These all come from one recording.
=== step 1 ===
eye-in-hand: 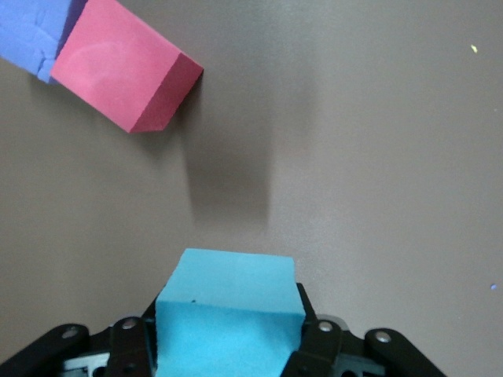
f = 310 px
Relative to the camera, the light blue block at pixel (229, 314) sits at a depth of 11.8 cm.
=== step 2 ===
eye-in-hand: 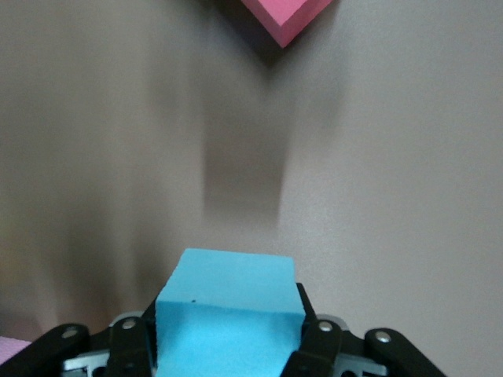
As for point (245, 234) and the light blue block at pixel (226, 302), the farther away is point (245, 234).
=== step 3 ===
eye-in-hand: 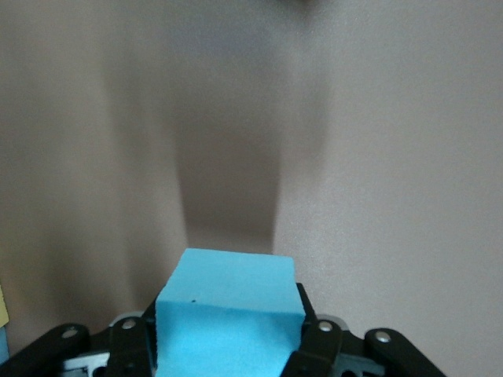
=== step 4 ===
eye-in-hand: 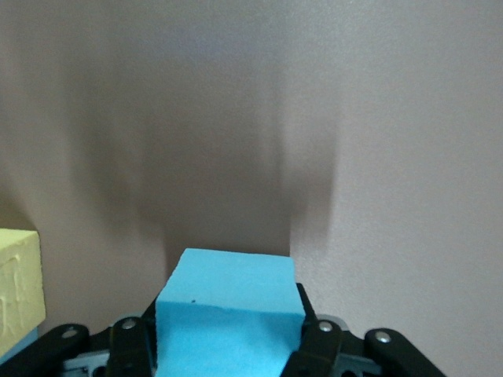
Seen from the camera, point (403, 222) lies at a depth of 16.9 cm.
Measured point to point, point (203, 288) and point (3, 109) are 14.7 cm apart.
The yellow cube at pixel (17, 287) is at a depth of 16.7 cm.
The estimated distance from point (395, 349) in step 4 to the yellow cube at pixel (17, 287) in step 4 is 19.0 cm.
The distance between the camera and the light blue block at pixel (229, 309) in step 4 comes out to 11.7 cm.
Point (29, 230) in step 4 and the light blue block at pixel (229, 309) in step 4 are 14.0 cm apart.
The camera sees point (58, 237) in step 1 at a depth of 27.6 cm.
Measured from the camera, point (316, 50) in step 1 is 22.6 cm away.
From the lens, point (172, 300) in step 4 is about 11.8 cm away.
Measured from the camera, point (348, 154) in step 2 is 23.6 cm away.
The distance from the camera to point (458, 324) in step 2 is 26.6 cm.
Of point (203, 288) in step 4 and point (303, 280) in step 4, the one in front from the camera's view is point (203, 288) in step 4.
